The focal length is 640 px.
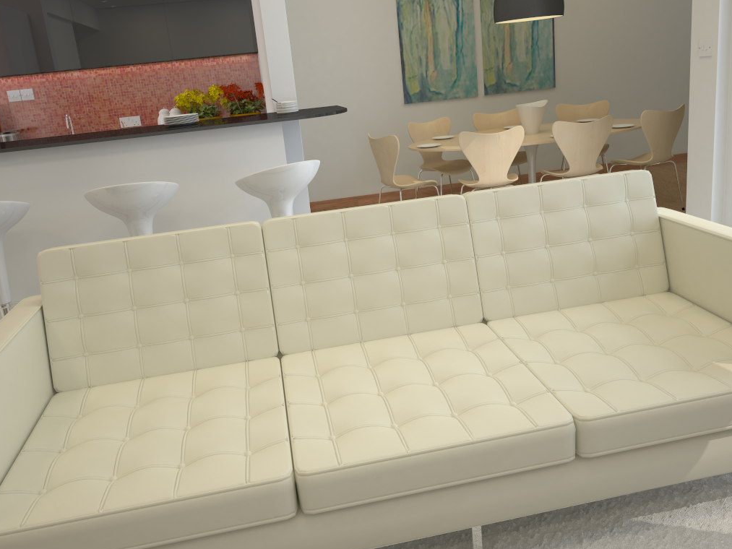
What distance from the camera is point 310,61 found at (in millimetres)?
6487

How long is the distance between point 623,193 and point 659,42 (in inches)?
220

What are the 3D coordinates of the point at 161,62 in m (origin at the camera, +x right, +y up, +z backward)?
(-2.02, 2.10, -6.22)

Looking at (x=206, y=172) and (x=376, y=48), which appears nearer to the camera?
(x=206, y=172)

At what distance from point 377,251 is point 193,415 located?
2.85 ft

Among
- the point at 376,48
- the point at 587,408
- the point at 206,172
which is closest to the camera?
the point at 587,408

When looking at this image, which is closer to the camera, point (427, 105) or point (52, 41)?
point (52, 41)

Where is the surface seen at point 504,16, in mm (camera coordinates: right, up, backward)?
(1170, 2178, -5282)

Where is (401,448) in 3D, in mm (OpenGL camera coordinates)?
(95, -463, -1740)

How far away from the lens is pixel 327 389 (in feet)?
6.87

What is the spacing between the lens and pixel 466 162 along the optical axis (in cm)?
611

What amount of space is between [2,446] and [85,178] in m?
2.04

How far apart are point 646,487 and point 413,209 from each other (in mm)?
1188

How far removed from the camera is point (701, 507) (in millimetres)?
2040

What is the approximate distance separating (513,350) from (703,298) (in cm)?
78

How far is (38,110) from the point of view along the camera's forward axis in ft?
20.3

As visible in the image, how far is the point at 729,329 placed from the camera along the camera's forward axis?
222 cm

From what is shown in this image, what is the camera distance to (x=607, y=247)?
2529 mm

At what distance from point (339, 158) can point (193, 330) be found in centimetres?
476

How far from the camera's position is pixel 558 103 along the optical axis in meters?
7.09

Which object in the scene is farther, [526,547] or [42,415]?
[42,415]

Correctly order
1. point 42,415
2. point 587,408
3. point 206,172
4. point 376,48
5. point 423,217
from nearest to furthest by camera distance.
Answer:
1. point 587,408
2. point 42,415
3. point 423,217
4. point 206,172
5. point 376,48

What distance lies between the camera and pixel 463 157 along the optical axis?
707 cm
